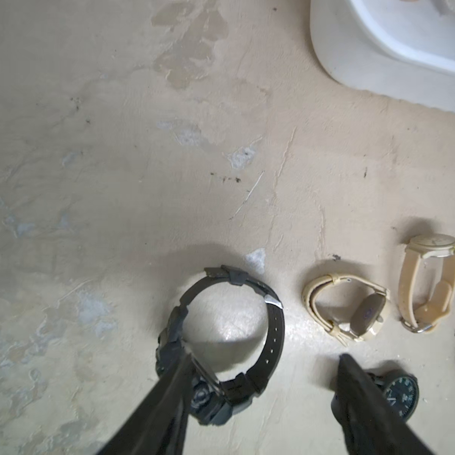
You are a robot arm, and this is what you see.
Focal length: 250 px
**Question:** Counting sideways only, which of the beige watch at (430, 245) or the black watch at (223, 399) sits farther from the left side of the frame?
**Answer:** the beige watch

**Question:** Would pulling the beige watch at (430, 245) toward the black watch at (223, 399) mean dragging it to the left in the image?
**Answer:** yes

